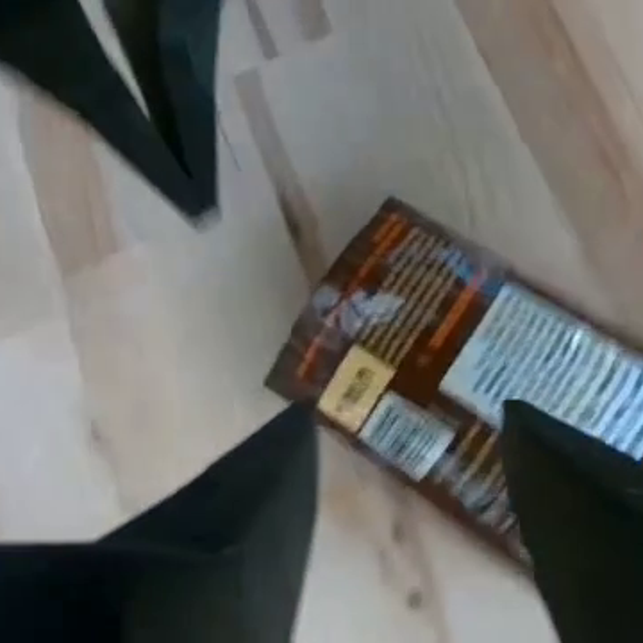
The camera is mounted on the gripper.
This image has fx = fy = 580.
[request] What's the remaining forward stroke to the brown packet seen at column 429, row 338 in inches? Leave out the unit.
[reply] 3.2
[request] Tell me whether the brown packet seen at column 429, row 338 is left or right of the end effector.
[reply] right
